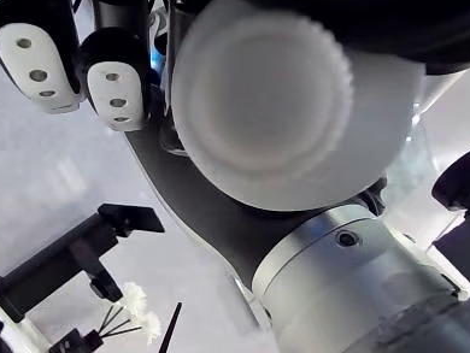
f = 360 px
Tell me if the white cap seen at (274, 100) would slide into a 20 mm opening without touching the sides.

no

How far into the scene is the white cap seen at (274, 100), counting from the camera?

6.7 cm

